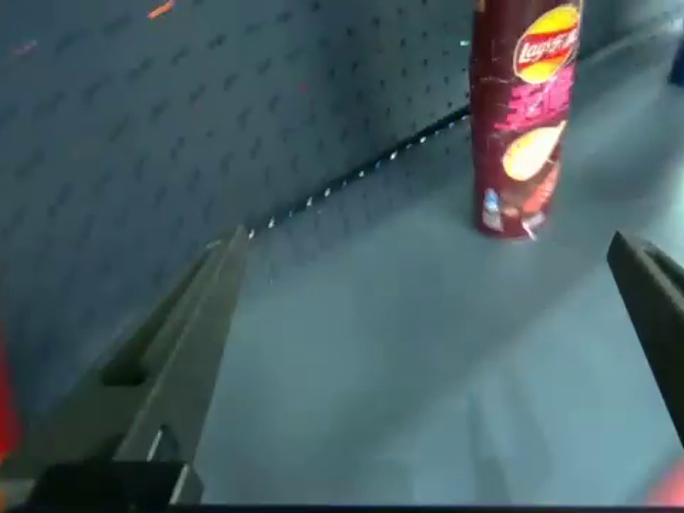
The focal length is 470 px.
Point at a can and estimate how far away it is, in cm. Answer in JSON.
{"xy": [526, 29], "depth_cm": 28.1}
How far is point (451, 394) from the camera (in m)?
0.317
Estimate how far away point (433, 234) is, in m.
0.425
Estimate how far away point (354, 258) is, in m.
0.415
